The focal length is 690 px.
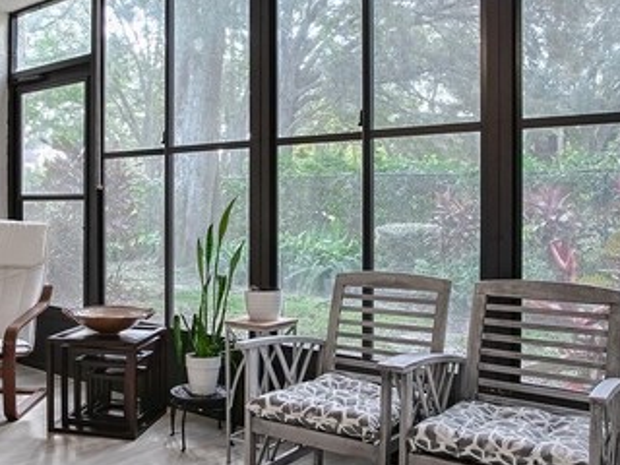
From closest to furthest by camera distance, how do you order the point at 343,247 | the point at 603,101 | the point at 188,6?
the point at 603,101
the point at 343,247
the point at 188,6

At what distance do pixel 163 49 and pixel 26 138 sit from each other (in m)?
1.62

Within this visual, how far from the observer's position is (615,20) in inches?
108

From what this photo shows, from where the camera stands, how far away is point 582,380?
2.57 metres

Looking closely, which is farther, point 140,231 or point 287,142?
point 140,231

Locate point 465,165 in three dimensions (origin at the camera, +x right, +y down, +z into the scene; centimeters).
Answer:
(65, -28, 303)

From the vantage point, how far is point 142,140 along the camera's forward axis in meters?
4.24

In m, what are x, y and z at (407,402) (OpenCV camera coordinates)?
(0.32, 0.57, 2.31)

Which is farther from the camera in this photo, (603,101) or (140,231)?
(140,231)

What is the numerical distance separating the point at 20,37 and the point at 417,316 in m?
3.90

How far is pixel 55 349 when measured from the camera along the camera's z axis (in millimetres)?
3513

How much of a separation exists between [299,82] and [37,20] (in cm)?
254

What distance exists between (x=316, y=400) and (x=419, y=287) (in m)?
0.67

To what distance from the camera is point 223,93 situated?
384 centimetres

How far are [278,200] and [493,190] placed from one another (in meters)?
1.13

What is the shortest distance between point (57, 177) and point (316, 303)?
95.8 inches

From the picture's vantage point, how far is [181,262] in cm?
403

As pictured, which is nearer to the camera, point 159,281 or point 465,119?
point 465,119

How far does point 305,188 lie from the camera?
11.5ft

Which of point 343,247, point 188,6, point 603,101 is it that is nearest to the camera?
point 603,101

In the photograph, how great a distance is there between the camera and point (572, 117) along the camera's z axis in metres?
2.81

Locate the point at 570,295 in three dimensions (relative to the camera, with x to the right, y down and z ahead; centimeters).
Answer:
(91, 23, 256)

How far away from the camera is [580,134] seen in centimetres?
280
